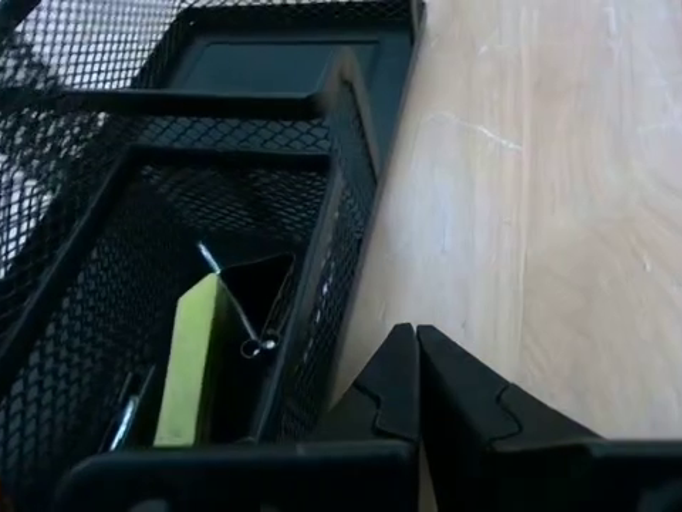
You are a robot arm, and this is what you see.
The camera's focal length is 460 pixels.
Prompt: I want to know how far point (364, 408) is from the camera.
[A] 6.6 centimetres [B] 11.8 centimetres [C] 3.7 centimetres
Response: [A] 6.6 centimetres

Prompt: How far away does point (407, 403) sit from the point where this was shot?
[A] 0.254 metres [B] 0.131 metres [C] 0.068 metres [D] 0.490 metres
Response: [C] 0.068 metres

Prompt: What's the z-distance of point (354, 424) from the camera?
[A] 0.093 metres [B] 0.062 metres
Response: [B] 0.062 metres

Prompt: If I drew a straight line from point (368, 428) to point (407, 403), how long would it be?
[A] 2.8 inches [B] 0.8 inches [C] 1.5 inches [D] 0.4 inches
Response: [D] 0.4 inches

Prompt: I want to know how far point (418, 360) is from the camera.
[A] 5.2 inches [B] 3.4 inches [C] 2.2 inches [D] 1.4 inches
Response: [B] 3.4 inches

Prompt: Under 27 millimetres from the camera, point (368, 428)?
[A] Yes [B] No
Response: [B] No

